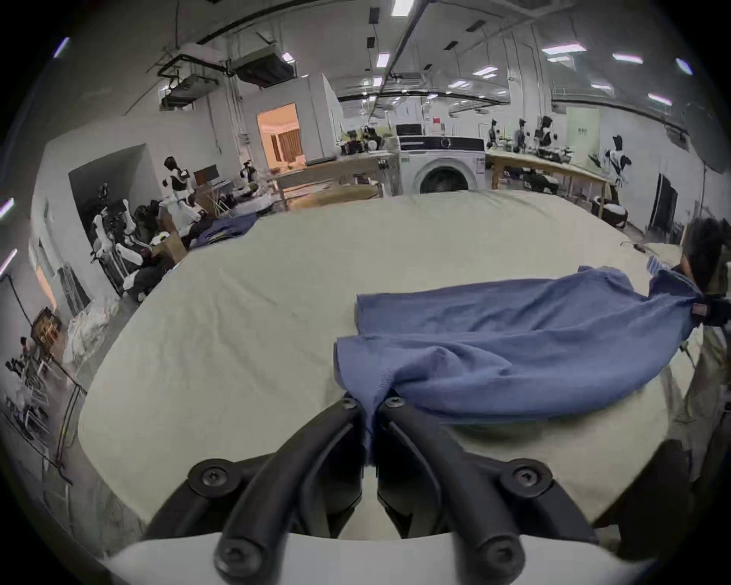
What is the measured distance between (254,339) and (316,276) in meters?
0.184

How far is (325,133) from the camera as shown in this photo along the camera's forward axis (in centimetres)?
469.7

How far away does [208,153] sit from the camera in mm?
3675

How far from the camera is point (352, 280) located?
0.422 m

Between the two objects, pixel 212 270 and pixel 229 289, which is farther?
pixel 212 270

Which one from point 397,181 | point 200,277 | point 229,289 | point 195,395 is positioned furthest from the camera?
point 397,181

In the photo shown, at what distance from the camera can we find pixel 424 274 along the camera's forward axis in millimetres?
411

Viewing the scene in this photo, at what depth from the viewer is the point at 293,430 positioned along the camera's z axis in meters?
0.209

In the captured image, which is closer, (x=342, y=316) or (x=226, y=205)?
(x=342, y=316)

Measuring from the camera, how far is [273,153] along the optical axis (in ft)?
16.178

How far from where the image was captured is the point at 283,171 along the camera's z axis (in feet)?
4.461

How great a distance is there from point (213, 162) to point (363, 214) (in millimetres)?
5799

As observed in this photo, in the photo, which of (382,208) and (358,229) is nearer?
(358,229)

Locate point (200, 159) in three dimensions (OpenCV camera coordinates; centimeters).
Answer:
(-391.6, -314.7, 347.5)

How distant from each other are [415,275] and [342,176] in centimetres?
122.9

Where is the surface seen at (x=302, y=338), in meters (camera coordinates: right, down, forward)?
(-0.097, 0.070, 0.318)

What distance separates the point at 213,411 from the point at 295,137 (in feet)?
21.602

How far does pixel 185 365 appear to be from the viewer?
28.5 cm

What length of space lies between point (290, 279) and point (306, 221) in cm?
40.1

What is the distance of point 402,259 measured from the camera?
1.518 feet

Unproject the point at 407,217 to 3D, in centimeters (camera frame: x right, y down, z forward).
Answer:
(13.5, -24.8, 67.3)

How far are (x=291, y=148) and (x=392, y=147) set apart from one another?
17.553ft

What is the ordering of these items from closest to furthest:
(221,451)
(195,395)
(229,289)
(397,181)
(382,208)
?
(221,451) → (195,395) → (229,289) → (382,208) → (397,181)
